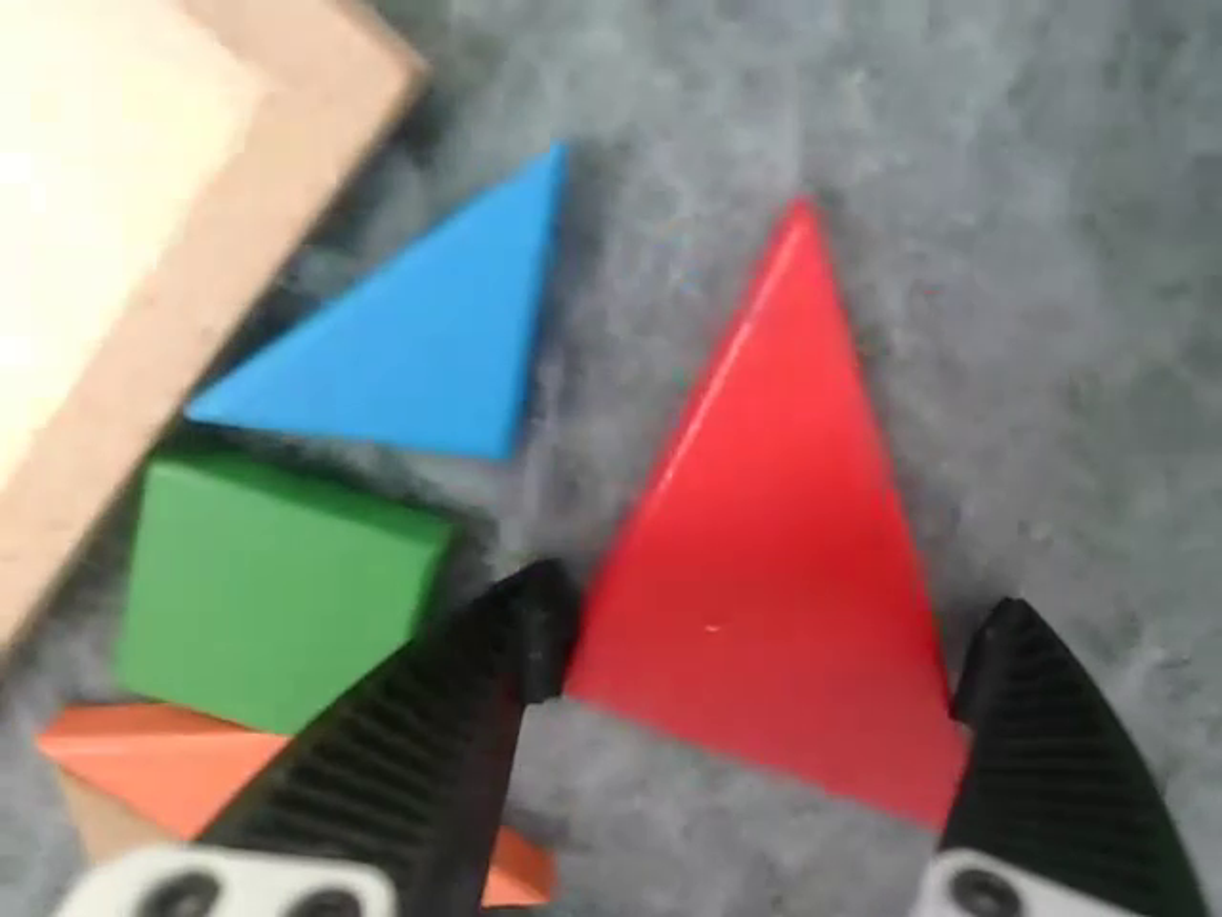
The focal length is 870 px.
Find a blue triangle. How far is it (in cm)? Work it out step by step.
Pixel: (413, 344)
Edge pixels: (369, 273), (501, 458)
Size in pixels = sqrt((501 - 369)^2 + (458 - 273)^2) = 227 px
Actual size: about 2.4 cm
Distance = focal length * actual size / size in pixels = 870 * 2.4 / 227 = 9.2 cm
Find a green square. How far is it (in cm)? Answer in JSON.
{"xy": [268, 583], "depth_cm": 10.5}
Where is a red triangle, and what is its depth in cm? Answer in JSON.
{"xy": [783, 535], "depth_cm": 10.5}
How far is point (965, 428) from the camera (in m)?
0.107
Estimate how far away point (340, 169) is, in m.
0.085
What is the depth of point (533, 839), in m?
0.136
